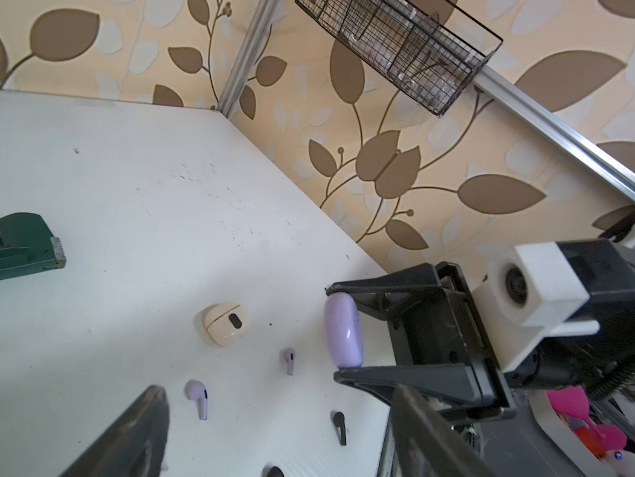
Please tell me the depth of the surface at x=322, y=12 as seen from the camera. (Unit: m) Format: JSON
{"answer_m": 0.639}

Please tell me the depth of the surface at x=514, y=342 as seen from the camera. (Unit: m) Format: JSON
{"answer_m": 0.188}

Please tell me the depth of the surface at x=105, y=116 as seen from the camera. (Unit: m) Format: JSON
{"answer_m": 0.460}

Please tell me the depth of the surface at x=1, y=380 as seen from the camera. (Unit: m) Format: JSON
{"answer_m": 0.184}

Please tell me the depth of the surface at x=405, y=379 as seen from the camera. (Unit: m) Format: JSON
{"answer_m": 0.188}

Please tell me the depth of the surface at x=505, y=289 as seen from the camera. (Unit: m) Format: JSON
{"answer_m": 0.183}

